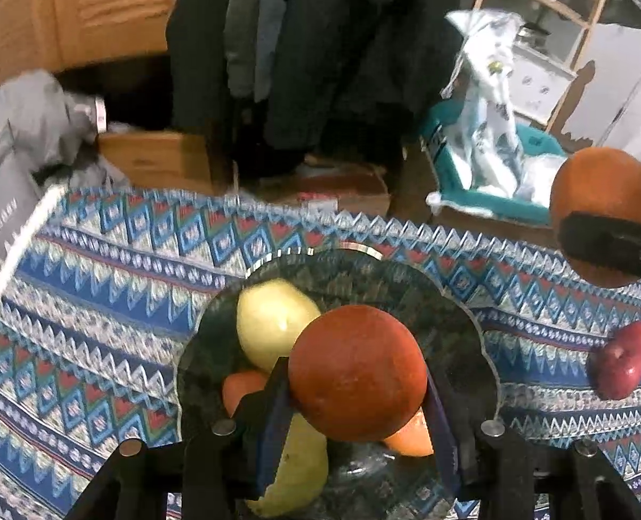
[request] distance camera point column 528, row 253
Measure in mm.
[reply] around 341 mm
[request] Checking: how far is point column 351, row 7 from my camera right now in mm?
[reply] around 330 mm
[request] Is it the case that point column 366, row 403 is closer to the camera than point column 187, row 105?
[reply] yes
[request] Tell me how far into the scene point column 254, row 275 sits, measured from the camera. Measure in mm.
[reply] around 260 mm
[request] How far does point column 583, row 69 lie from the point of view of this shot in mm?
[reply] around 1014 mm
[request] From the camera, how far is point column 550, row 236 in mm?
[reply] around 516 mm
